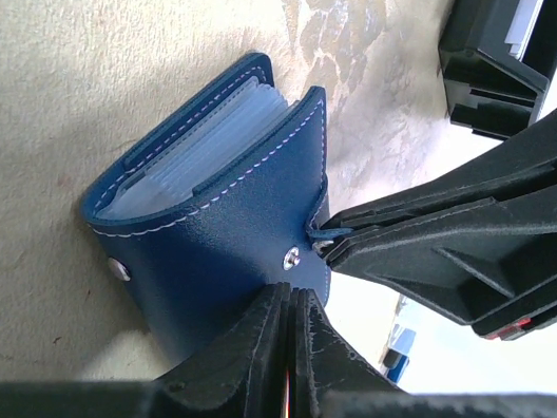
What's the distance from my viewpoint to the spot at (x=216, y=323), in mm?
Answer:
132 mm
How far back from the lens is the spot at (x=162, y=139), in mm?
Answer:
115 mm
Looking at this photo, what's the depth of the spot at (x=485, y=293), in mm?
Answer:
178 mm
